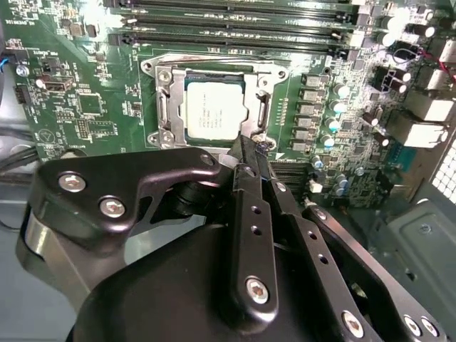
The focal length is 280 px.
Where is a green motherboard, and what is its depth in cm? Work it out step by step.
Location: (283, 69)
Opposite edges: (21, 103), (401, 103)
Size in the image = 401 - 21 = 380 px
Physical size ≈ 28.3 cm
Depth = focal length × physical size / size in the image = 280 × 28.3 / 380 = 20.9 cm
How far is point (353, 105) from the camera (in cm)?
21.3
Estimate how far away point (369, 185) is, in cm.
25.3
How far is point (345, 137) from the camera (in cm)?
22.7
